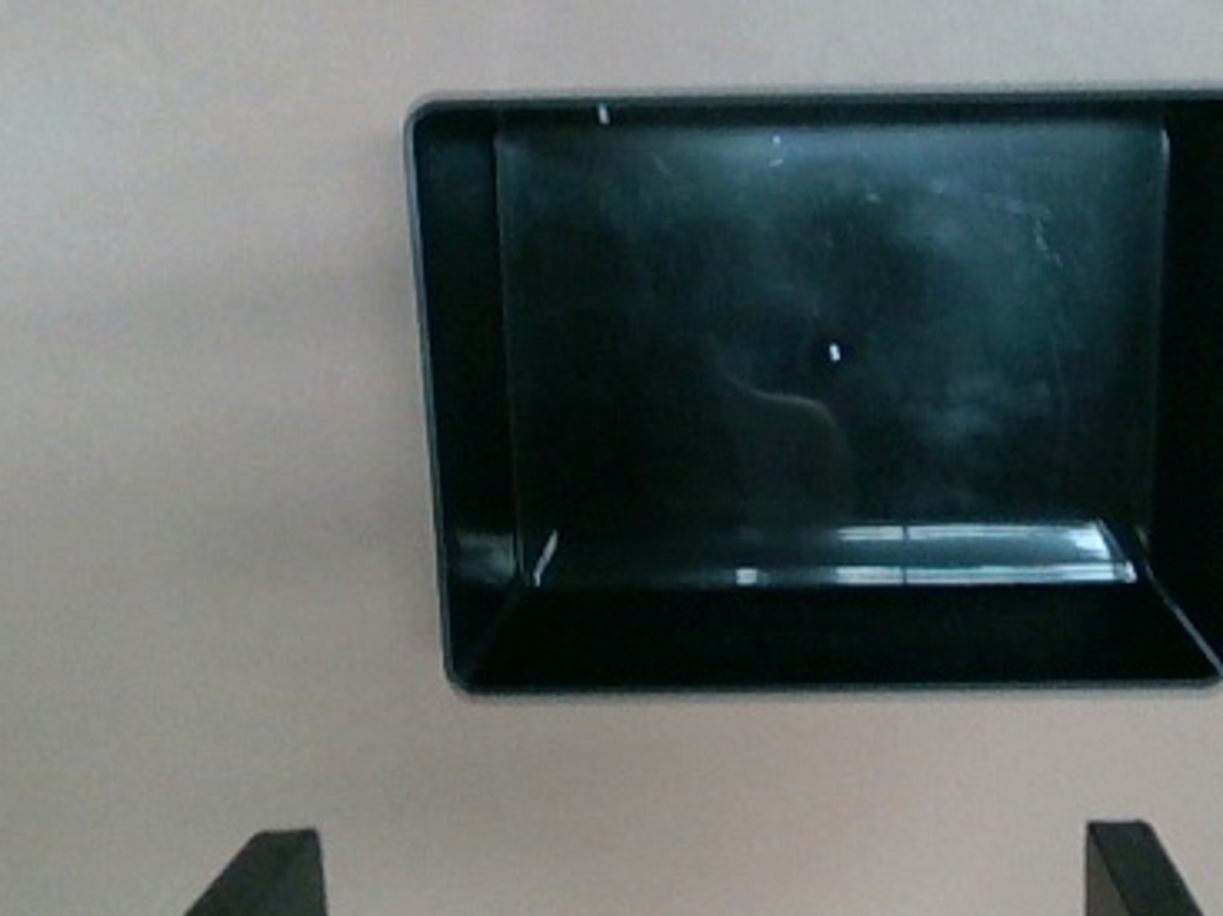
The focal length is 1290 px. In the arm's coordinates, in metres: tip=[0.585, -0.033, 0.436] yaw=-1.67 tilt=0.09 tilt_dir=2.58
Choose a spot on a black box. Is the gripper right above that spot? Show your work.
Black box: at (834, 354)
Spot straight below the gripper: (797, 315)
Offset right in the image ≈ 0.017 m
Offset up in the image ≈ -0.018 m
Image right, in the arm's axes = (cos(yaw), sin(yaw)) = (cos(-1.67), sin(-1.67)) = (-0.099, -0.995)
Image up, in the arm's axes = (-sin(yaw), cos(yaw)) = (0.995, -0.099)
Move = offset right * image right + offset up * image up = 0.017 * (-0.099, -0.995) + (-0.018) * (0.995, -0.099) = (-0.020, -0.015) m
Goal = tip + move = (0.585, -0.033) + (-0.020, -0.015) = (0.565, -0.048) m
Length of the move = sqrt((-0.020)^2 + (-0.015)^2) = 0.025 m
Lined up (within 0.02 m)? 0.025 >= 0.02, so no
